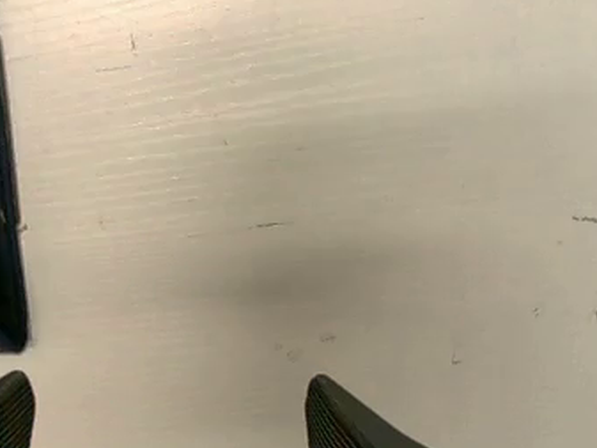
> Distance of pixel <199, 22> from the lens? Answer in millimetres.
228 millimetres
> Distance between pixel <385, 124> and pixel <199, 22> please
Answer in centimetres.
7 centimetres
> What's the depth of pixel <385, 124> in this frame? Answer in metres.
0.24 metres
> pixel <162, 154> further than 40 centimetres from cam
No
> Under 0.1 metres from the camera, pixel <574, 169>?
No
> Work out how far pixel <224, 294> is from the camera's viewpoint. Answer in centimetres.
26 centimetres
